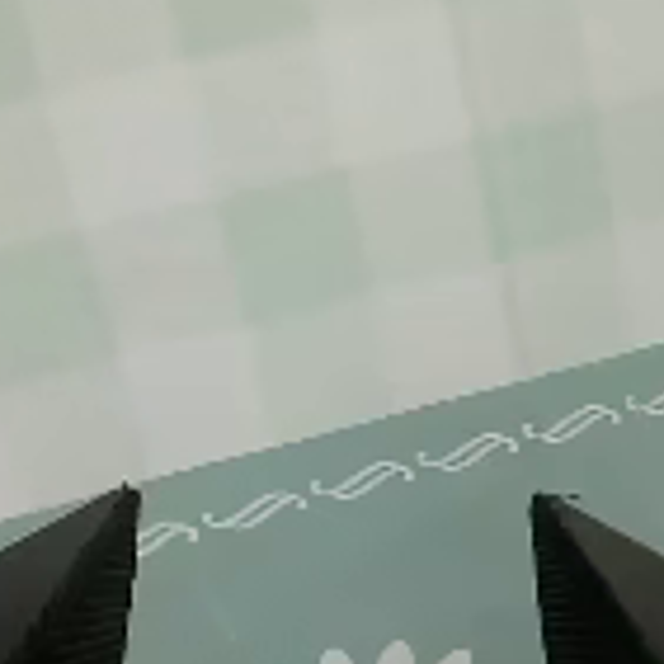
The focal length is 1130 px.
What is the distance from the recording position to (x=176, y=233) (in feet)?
1.076

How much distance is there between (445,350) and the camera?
34.5cm

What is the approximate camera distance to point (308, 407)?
34.3cm

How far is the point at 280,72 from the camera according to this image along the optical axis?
1.061 ft

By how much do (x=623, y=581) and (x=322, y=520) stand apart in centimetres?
26.2

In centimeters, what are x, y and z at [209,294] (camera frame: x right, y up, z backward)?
(-3.6, 1.1, -33.3)

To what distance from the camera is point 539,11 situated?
33.0cm

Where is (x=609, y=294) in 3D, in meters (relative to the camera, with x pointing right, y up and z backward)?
(0.086, 0.012, -0.349)

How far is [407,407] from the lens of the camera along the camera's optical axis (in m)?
0.347

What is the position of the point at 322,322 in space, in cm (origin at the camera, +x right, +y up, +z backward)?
(-0.3, 0.3, -33.9)

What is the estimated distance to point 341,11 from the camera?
322 mm

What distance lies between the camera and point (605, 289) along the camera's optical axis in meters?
0.348

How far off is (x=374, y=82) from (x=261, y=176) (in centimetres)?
4.2

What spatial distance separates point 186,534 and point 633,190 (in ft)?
0.564

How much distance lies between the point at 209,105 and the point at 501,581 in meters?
0.175

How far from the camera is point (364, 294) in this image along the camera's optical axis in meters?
0.339

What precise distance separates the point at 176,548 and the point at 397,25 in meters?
0.169
